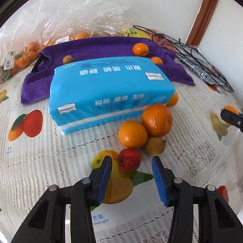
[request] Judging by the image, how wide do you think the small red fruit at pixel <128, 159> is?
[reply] 0.025 m
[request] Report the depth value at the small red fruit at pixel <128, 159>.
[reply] 0.116 m
